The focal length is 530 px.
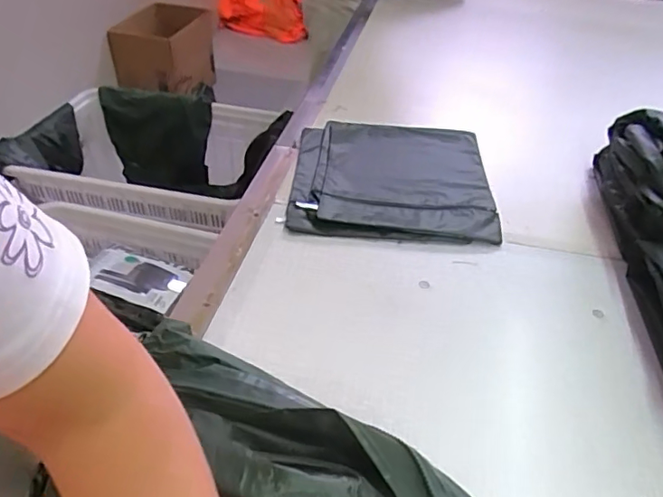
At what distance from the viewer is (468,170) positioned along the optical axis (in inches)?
35.42

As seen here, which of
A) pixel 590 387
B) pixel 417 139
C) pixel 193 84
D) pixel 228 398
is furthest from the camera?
pixel 193 84

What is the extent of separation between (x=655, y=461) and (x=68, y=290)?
53.8 centimetres

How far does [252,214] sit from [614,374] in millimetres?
510

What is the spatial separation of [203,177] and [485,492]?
170.2cm

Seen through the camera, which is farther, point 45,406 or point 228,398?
point 228,398

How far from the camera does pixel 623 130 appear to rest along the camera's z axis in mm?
800

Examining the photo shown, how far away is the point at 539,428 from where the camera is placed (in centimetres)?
51.9

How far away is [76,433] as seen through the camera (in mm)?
286

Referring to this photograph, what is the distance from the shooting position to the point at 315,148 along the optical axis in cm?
92.4

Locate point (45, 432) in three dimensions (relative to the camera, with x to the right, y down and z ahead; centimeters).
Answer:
(-14.7, 9.5, 28.3)

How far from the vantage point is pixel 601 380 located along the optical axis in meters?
0.571

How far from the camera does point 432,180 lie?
866 millimetres

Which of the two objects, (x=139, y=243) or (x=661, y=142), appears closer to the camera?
(x=661, y=142)

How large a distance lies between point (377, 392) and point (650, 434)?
0.282 metres

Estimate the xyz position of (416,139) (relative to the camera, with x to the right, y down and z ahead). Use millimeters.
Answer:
(153, -196, 953)

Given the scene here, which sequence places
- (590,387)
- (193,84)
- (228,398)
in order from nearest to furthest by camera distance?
(228,398), (590,387), (193,84)

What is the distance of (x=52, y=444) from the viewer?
28.6 centimetres

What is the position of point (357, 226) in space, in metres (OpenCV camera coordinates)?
(0.037, -0.031, 0.748)

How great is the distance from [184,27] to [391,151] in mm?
1699

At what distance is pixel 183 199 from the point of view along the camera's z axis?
4.949 feet

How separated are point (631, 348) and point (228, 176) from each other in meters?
1.599

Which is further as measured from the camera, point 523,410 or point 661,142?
point 661,142
